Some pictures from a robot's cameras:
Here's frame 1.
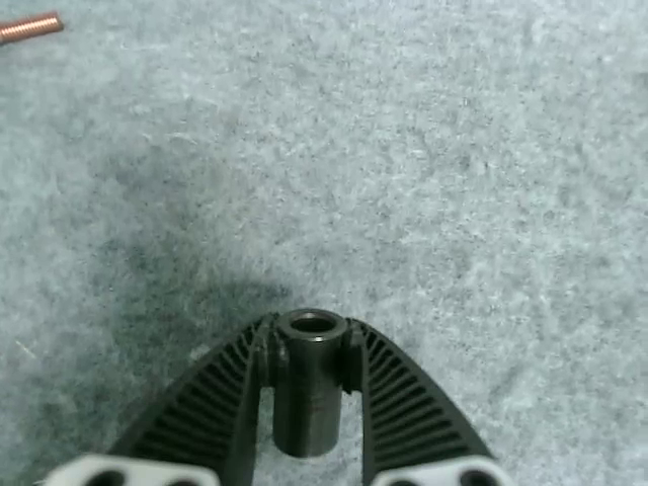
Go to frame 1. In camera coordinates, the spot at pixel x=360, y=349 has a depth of 11.5 centimeters.
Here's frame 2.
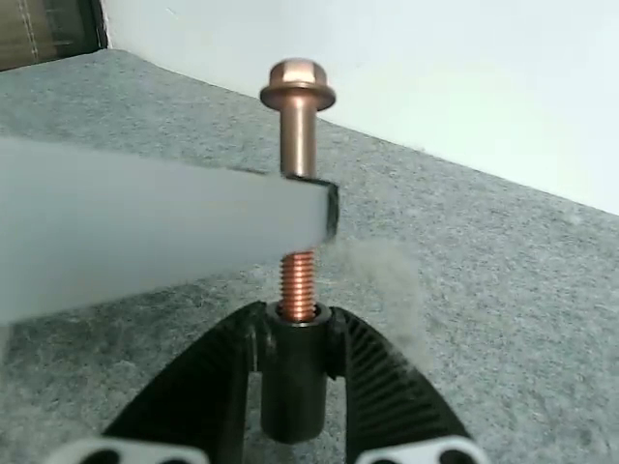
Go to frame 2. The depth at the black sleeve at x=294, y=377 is 11.1 centimeters.
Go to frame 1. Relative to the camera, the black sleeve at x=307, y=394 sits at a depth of 11.8 centimeters.
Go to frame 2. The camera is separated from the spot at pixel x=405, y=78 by 43.7 centimeters.
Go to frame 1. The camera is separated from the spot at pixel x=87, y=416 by 15.1 centimeters.
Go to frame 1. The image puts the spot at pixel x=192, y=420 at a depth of 8.6 centimeters.
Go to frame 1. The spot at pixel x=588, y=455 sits 15.3 centimeters from the camera.
